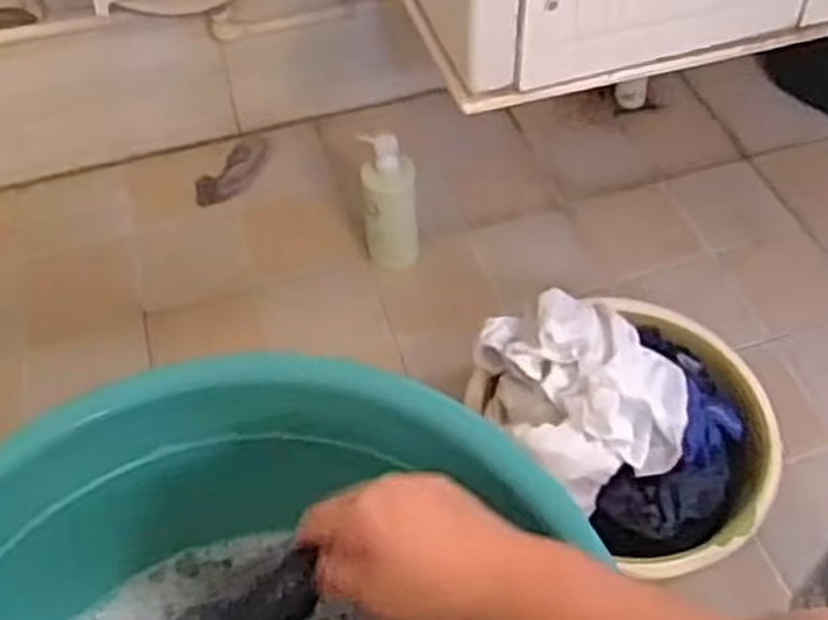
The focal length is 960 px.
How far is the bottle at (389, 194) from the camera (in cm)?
125.3
